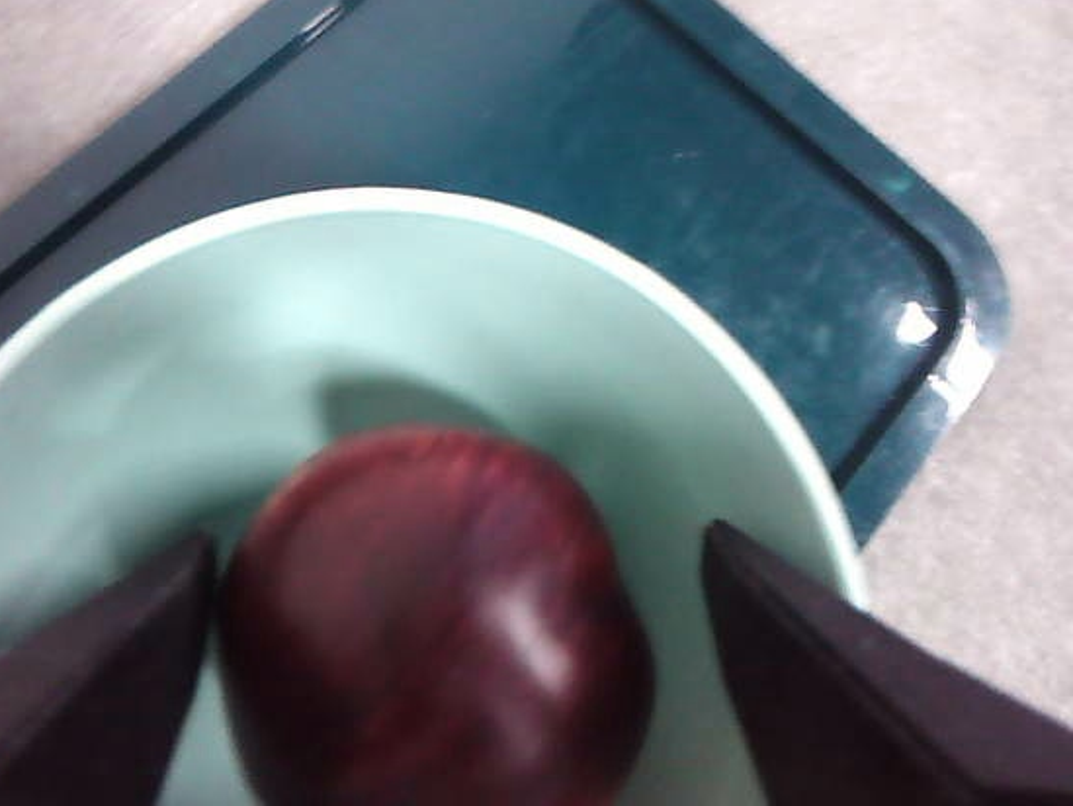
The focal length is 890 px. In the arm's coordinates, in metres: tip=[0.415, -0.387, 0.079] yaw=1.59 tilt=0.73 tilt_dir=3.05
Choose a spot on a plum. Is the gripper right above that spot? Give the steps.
Plum: pixel (438, 632)
Spot straight below the gripper: (469, 551)
Error right in the image ≈ -0.005 m
Error up in the image ≈ -0.012 m
Image right, in the arm's axes = (cos(yaw), sin(yaw)) = (cos(1.59), sin(1.59)) = (-0.019, 1.000)
Image up, in the arm's axes = (-sin(yaw), cos(yaw)) = (-1.000, -0.019)
Move = error right × image right + error up × image up = -0.005 × (-0.019, 1.000) + (-0.012) × (-1.000, -0.019) = (0.012, -0.005) m
Goal = tip + move = (0.415, -0.387) + (0.012, -0.005) = (0.427, -0.392) m
Length of the move = √(0.012² + (-0.005)²) = 0.013 m
Lined up (within 0.02 m)? 0.013 < 0.02, so yes
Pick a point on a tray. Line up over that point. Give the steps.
Tray: pixel (643, 85)
Spot straight below the gripper: (469, 551)
Error right in the image ≈ 0.044 m
Error up in the image ≈ 0.107 m
Image right, in the arm's axes = (cos(yaw), sin(yaw)) = (cos(1.59), sin(1.59)) = (-0.019, 1.000)
Image up, in the arm's axes = (-sin(yaw), cos(yaw)) = (-1.000, -0.019)
Move = error right × image right + error up × image up = 0.044 × (-0.019, 1.000) + 0.107 × (-1.000, -0.019) = (-0.108, 0.042) m
Goal = tip + move = (0.415, -0.387) + (-0.108, 0.042) = (0.307, -0.345) m
Length of the move = √((-0.108)² + 0.042²) = 0.116 m
Lined up before moving (within 0.02 m)? 0.116 ≥ 0.02, so no
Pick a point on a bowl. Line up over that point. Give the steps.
Bowl: pixel (118, 398)
Spot straight below the gripper: (469, 551)
Error right in the image ≈ -0.052 m
Error up in the image ≈ 0.023 m
Image right, in the arm's axes = (cos(yaw), sin(yaw)) = (cos(1.59), sin(1.59)) = (-0.019, 1.000)
Image up, in the arm's axes = (-sin(yaw), cos(yaw)) = (-1.000, -0.019)
Move = error right × image right + error up × image up = -0.052 × (-0.019, 1.000) + 0.023 × (-1.000, -0.019) = (-0.022, -0.052) m
Goal = tip + move = (0.415, -0.387) + (-0.022, -0.052) = (0.393, -0.439) m
Length of the move = √((-0.022)² + (-0.052)²) = 0.056 m
Lined up before moving (within 0.02 m)? 0.056 ≥ 0.02, so no
